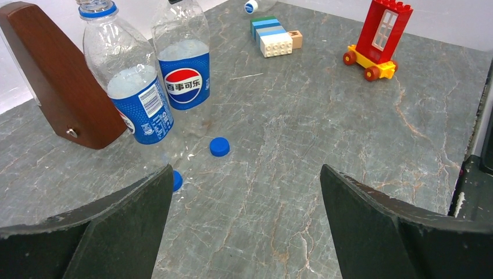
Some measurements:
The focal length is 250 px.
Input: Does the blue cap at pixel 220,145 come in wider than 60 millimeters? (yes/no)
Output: no
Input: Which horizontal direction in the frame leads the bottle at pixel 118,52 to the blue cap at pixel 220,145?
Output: right
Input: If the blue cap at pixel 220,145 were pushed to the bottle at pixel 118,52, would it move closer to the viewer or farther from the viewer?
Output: closer
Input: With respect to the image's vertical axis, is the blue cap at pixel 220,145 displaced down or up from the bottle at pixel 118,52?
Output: down
